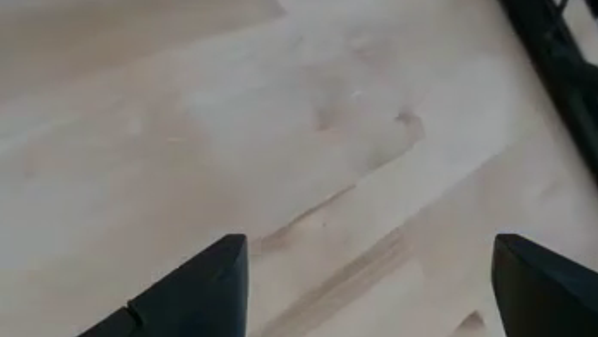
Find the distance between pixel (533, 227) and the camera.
52.8 cm
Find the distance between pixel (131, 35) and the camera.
36.1 cm
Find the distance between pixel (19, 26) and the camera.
32.6 cm
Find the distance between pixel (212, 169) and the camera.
36.6 cm
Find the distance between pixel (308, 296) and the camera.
37.8 cm
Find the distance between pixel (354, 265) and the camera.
40.6 cm
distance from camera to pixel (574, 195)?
58.0 cm
